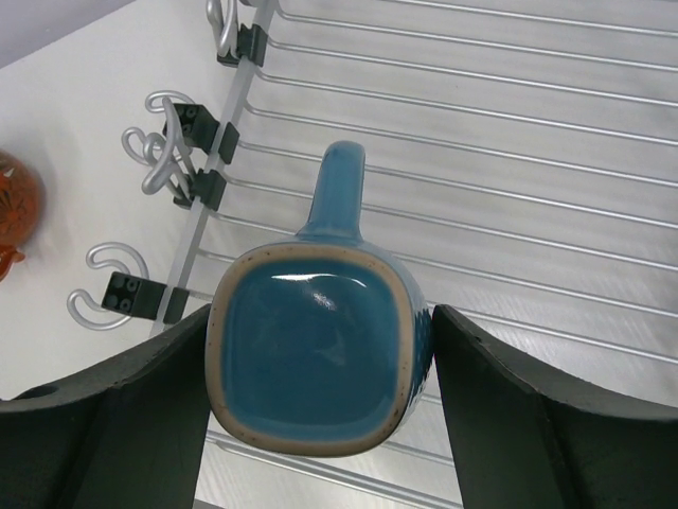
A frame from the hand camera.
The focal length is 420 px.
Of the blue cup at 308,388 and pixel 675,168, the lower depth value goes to the blue cup at 308,388.
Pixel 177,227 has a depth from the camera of 11 inches.
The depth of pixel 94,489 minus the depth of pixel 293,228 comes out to -8 inches.
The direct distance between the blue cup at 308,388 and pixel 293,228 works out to 7 inches.
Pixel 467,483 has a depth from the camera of 4 inches.
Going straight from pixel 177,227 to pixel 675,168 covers 13 inches.
